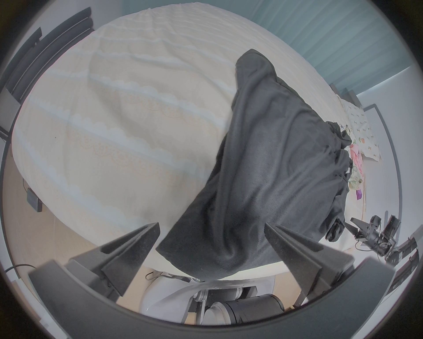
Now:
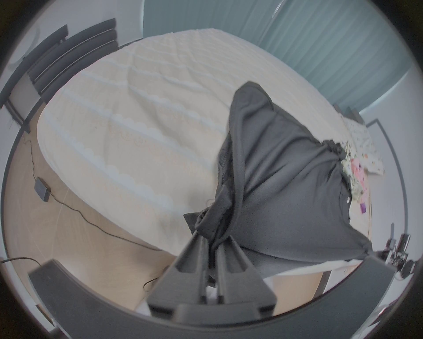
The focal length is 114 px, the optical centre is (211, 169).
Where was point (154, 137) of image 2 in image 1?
[118, 139]
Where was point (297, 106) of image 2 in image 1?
[297, 85]
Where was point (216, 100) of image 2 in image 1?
[201, 77]
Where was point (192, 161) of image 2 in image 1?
[169, 167]
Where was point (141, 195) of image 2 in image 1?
[113, 220]
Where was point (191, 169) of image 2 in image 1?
[169, 179]
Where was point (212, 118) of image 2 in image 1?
[195, 102]
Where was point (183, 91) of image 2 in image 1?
[156, 70]
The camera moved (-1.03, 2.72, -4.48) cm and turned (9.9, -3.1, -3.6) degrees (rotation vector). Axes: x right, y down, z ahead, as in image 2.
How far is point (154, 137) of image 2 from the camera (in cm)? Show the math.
Match in image 1: (118, 139)
Lens distortion: too large to triangulate
Depth by eye ≈ 15.7 cm
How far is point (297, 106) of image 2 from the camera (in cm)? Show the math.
Match in image 1: (297, 85)
Lens distortion: too large to triangulate
Depth by eye ≈ 33.9 cm
